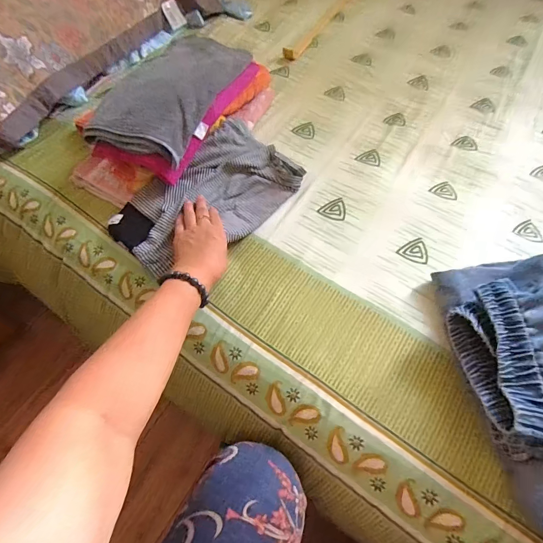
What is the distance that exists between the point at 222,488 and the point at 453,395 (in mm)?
314

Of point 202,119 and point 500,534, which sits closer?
point 500,534

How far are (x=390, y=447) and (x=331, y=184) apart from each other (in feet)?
1.374

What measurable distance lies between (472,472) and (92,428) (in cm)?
42.5

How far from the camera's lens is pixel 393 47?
2.671ft

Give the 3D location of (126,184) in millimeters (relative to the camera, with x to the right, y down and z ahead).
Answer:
(-256, -154, 575)

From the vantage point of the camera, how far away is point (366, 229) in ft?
1.787

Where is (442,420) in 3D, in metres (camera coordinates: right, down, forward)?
(0.219, 0.192, 0.422)

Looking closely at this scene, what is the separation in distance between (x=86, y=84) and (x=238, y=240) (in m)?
0.517

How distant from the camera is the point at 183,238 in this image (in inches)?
18.73

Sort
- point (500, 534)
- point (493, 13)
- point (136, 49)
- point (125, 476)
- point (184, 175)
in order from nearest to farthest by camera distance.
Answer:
point (125, 476) → point (500, 534) → point (184, 175) → point (136, 49) → point (493, 13)

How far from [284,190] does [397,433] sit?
16.14 inches

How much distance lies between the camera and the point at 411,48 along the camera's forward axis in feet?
2.668

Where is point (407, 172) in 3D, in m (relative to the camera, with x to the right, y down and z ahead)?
(0.253, -0.185, 0.608)

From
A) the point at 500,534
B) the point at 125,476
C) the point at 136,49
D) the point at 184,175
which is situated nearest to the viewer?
the point at 125,476

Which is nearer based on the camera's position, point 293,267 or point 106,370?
point 106,370

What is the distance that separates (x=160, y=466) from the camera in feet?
2.604

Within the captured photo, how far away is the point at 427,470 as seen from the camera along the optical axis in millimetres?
396

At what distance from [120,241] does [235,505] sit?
16.16 inches

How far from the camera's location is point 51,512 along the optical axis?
20.8cm

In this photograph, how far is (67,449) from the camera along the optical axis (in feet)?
0.806

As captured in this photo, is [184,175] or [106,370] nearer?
[106,370]

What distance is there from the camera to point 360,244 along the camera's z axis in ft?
1.748
